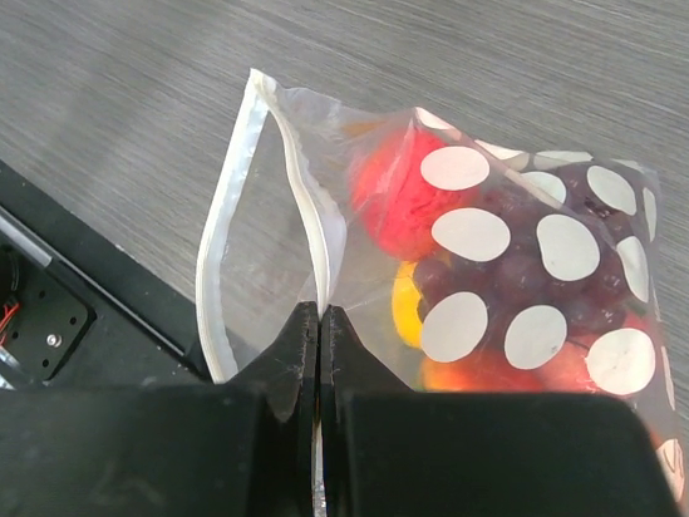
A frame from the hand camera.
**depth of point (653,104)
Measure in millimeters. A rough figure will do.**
323

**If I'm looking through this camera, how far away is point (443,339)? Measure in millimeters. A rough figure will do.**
199

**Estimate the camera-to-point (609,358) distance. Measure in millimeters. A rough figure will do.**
205

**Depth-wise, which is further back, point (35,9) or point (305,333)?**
point (35,9)

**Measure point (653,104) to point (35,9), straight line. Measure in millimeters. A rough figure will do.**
545

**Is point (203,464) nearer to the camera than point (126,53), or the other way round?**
point (203,464)

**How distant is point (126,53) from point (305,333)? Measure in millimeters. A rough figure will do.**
419

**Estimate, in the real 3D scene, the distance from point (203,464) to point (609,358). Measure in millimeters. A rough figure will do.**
211

